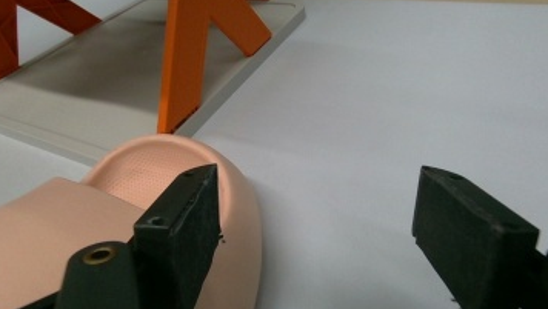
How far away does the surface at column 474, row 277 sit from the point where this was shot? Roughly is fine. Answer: 7 cm.
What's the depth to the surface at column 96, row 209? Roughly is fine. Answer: 12 cm.
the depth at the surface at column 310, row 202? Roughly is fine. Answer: 18 cm.
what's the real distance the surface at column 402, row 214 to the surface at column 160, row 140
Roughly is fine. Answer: 13 cm.
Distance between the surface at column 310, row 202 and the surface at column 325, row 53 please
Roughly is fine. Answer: 16 cm.
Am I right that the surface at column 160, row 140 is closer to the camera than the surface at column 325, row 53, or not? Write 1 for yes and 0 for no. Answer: 1
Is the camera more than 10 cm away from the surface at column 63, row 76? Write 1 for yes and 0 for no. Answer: 1
